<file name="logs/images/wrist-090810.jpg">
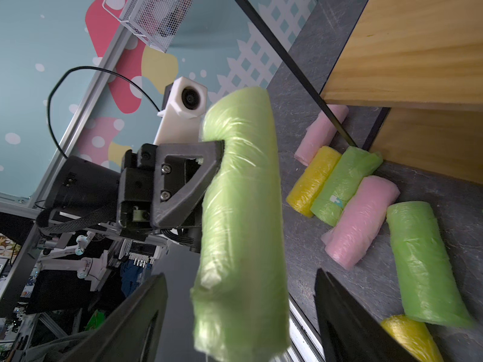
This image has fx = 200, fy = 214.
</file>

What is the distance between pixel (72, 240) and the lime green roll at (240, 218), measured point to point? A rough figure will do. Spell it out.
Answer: One hundred twenty-one centimetres.
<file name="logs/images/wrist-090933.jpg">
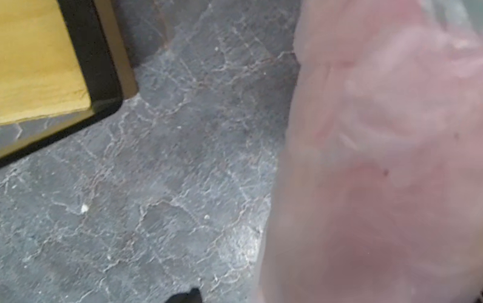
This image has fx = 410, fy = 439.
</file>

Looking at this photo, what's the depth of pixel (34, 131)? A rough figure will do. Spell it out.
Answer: Eighteen centimetres.
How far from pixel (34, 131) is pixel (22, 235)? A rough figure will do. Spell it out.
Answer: Five centimetres.
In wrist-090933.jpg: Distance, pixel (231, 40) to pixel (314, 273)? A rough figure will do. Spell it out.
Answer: Seven centimetres.
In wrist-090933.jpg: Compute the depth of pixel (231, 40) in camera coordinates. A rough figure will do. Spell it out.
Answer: Thirteen centimetres.
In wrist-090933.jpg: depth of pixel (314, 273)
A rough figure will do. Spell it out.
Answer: Nine centimetres.
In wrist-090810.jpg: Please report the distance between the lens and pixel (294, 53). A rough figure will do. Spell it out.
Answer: Sixty-six centimetres.
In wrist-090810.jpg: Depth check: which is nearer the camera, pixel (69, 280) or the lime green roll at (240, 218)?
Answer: The lime green roll at (240, 218).
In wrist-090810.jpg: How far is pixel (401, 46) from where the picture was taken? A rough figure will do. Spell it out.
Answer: Twenty-three centimetres.
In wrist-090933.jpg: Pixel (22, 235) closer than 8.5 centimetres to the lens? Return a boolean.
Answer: False
